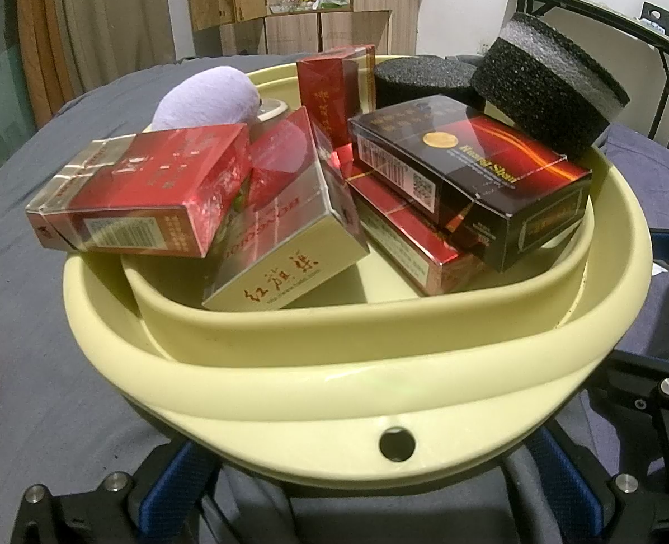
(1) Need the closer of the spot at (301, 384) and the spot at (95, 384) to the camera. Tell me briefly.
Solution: Should be the spot at (301, 384).
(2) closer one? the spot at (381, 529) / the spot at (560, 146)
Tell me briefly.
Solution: The spot at (381, 529) is nearer.
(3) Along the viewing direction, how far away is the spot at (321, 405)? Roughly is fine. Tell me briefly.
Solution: Looks like 6 cm.
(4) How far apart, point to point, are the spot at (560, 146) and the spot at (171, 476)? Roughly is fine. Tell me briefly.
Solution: Roughly 18 cm in a straight line.
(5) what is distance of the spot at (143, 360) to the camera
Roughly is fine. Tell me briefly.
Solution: Roughly 8 cm from the viewpoint.
